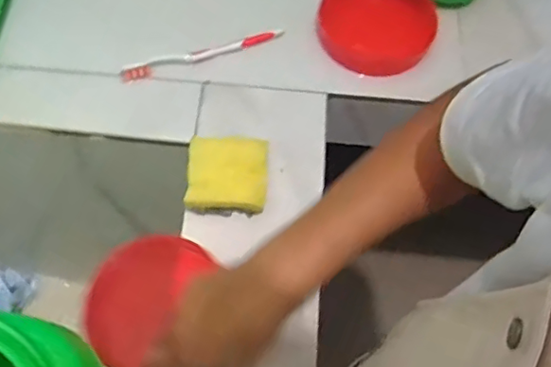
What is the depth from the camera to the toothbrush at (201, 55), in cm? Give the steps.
Edge pixels: (120, 78), (283, 31)
Real span parallel to the image plane ≈ 18.1 cm
Apparent span = √((283 − 120)² + (78 − 31)²) = 170 px
Focal length ≈ 580 px
Distance = focal length × real span / apparent span = 580 × 18.1 / 170 = 61.8 cm
